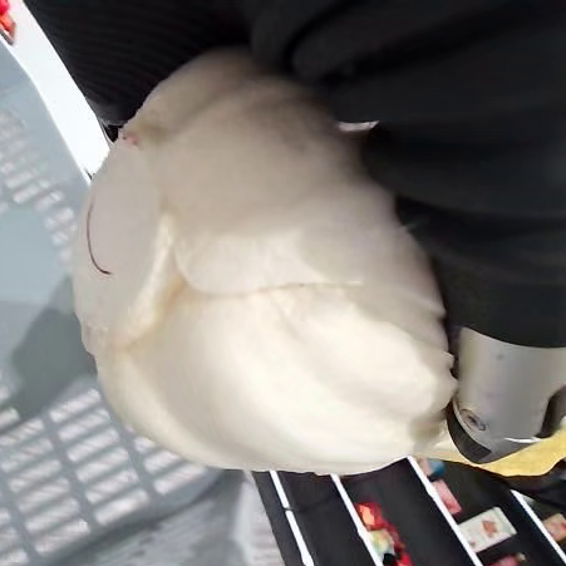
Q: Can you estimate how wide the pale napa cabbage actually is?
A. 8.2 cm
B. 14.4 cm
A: A. 8.2 cm
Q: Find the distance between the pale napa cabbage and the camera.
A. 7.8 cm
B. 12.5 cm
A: A. 7.8 cm
